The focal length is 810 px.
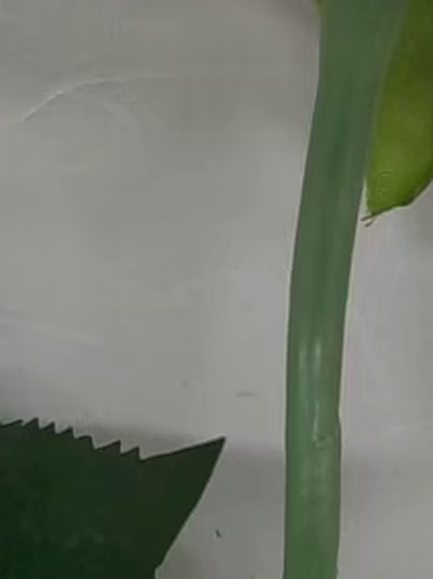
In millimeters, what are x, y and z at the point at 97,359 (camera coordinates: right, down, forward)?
(-16, 10, 112)

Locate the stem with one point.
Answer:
(319,322)

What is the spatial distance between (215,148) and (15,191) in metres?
0.028

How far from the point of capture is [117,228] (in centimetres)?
10.7

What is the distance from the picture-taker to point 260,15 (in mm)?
98

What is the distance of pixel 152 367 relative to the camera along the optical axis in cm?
11.1

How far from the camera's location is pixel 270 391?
109 mm

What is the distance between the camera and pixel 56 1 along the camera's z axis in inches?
4.00

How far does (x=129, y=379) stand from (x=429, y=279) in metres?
0.043

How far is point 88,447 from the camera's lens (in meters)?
0.118

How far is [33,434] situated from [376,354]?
0.051 m

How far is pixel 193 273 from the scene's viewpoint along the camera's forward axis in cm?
10.7

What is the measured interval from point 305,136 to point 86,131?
0.092 ft

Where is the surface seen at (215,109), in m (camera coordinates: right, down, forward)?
(0.000, -0.023, 0.101)

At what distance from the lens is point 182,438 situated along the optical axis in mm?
113
